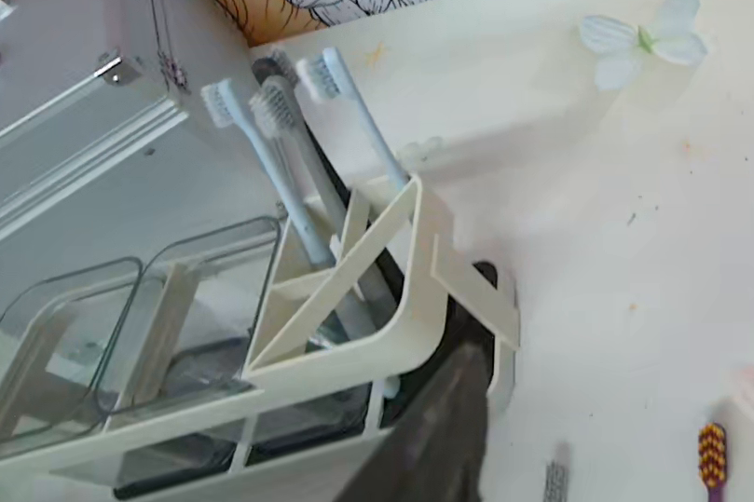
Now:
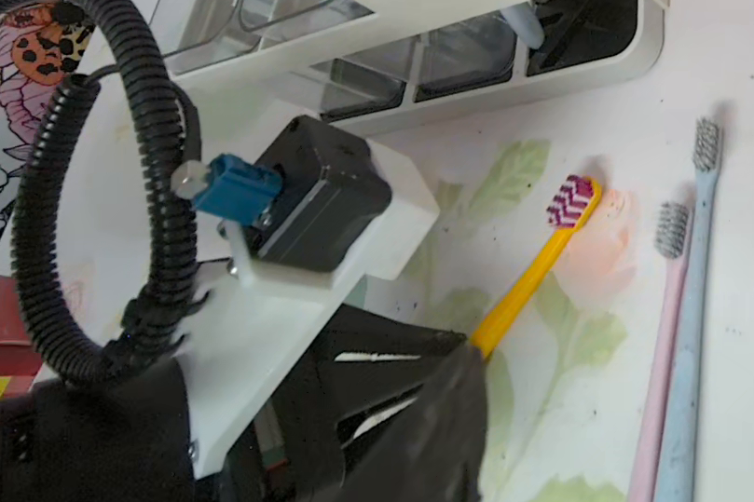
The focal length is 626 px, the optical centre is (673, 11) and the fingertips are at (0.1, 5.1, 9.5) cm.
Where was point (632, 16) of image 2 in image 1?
[488, 361]
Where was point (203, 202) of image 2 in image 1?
out of view
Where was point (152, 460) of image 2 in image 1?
out of view
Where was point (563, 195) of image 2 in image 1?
out of view
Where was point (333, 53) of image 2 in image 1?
[192, 428]
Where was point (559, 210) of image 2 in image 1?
out of view
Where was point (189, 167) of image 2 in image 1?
out of view
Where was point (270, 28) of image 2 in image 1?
[131, 410]
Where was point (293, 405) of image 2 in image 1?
out of view
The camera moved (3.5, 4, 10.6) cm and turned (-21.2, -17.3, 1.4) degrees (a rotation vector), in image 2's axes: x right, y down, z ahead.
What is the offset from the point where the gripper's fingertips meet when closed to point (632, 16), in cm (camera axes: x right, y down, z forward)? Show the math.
Match in image 1: (488, 361)
Lens distortion: small, but non-square pixels can throw off triangulation
Depth by eye: about 29.8 cm
Right of the camera = (x - centre x) * depth / focal length = (632 - 673) * 29.8 / 626 = -2.0 cm
Down from the camera = (y - centre y) * depth / focal length = (16 - 11) * 29.8 / 626 = 0.2 cm
Offset = (right, down, depth) - fingertips = (-2.0, 0.2, 29.8) - (0.1, 5.1, 9.5) = (-2.1, -4.9, 20.3) cm
Is that point where the fingertips would close? no
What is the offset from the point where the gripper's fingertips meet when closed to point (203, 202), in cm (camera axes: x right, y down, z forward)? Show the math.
Match in image 1: out of view, so can't triangulate
Depth by eye: about 16.6 cm
Right of the camera: about -12.5 cm
Down from the camera: about 4.7 cm
Offset = (right, down, depth) - fingertips = (-12.5, 4.7, 16.6) - (0.1, 5.1, 9.5) = (-12.6, -0.4, 7.1) cm
Is that point where the fingertips would close? no
